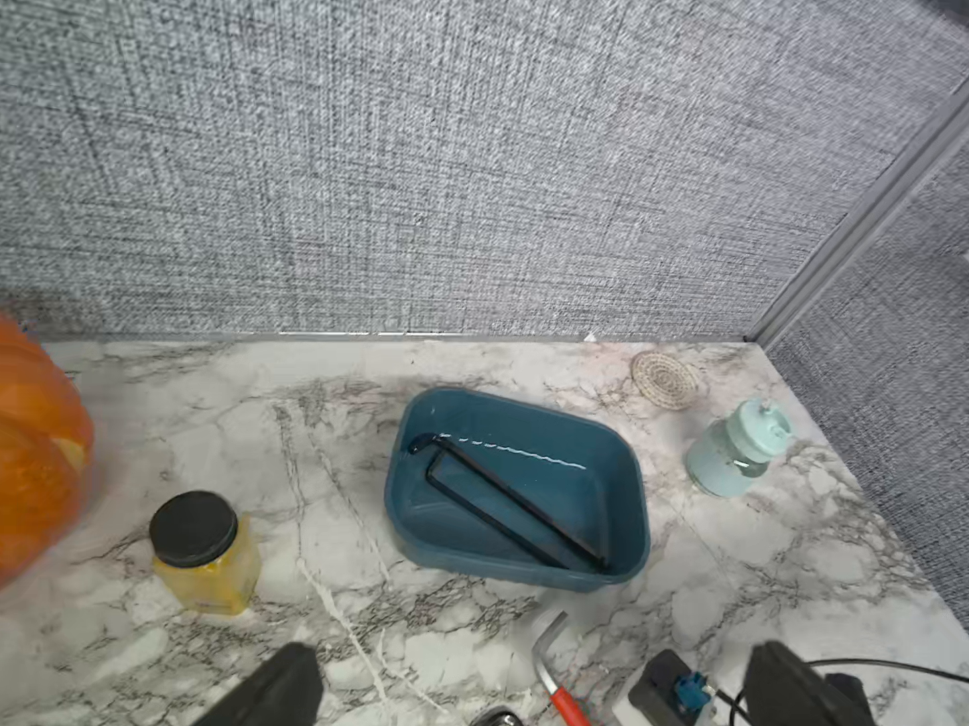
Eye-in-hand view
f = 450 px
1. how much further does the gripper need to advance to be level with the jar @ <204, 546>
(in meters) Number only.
0.141
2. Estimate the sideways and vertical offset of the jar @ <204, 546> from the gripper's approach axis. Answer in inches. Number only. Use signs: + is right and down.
[-7.5, 4.0]
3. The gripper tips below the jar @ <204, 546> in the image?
yes
